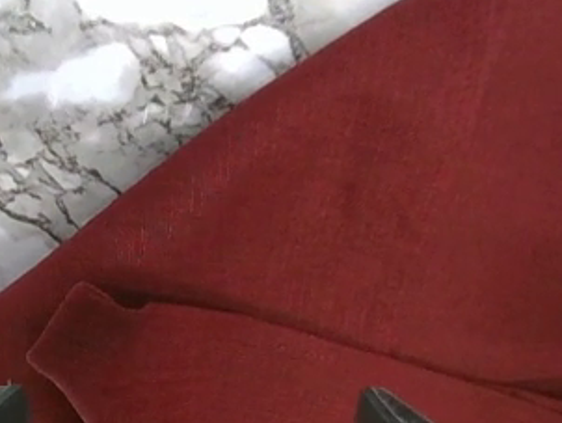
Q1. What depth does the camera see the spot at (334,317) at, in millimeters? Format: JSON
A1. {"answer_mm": 260}

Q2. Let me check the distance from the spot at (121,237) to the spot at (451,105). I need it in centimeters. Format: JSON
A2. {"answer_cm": 12.2}

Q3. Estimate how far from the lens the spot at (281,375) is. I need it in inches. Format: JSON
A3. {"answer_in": 9.9}

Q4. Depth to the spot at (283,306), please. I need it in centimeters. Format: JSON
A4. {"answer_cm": 24.9}

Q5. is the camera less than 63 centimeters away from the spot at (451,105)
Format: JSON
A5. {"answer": true}

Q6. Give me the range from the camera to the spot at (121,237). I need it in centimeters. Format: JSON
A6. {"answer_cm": 21.8}

